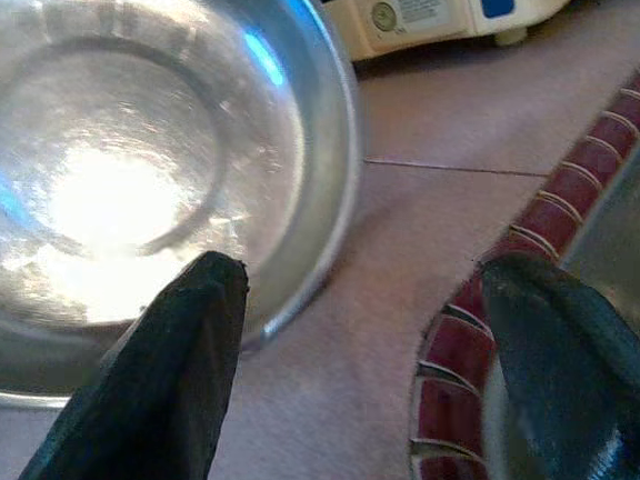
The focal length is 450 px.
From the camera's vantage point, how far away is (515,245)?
0.475 ft

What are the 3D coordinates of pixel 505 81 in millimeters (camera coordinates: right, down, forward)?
(102, -87, 242)

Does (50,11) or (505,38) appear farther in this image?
(505,38)

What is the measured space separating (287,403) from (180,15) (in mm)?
132

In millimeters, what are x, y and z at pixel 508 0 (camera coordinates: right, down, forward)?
(100, -127, 234)

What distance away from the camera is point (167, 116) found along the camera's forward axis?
0.509 feet

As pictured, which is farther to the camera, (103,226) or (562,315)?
(103,226)

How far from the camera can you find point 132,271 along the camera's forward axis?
0.508 feet

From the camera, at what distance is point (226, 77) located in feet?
0.52

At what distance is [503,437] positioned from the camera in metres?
0.11

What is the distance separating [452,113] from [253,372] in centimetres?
17.1

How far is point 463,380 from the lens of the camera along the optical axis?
117 mm

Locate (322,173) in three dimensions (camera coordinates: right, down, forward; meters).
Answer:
(0.001, -0.024, 0.166)

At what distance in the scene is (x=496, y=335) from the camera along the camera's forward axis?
98 millimetres

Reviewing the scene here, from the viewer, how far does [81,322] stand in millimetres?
148

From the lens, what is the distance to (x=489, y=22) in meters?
0.25

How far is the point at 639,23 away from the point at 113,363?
0.29 meters

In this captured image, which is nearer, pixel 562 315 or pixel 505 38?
pixel 562 315

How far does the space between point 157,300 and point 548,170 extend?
5.98 inches

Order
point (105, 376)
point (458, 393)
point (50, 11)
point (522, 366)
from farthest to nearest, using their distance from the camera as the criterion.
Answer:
point (50, 11), point (458, 393), point (522, 366), point (105, 376)

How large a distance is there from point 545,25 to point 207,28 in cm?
23.1

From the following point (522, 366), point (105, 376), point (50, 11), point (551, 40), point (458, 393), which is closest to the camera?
point (105, 376)

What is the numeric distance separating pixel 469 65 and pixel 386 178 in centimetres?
12.5
